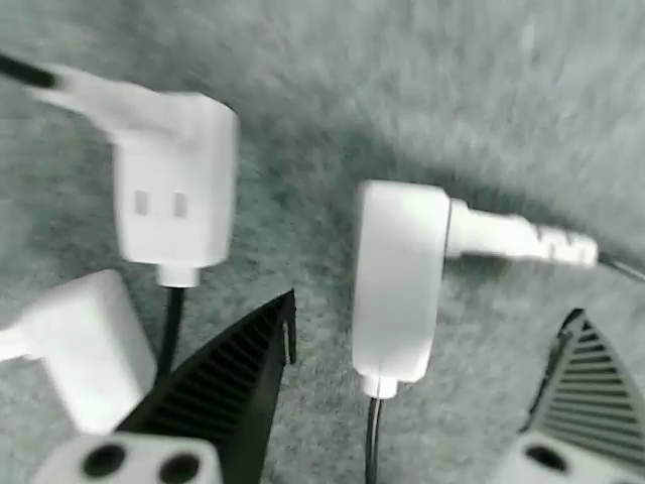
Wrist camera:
the point at x=79, y=200 / the plug at x=398, y=287 distance:
111 millimetres
the plug at x=398, y=287 range from camera:
110 millimetres
the point at x=283, y=448 ↔ the point at x=547, y=286 distance:
98 millimetres
distance camera to the point at x=389, y=444:
146 millimetres
depth separation the point at x=190, y=452 to the point at x=547, y=286:
57 millimetres
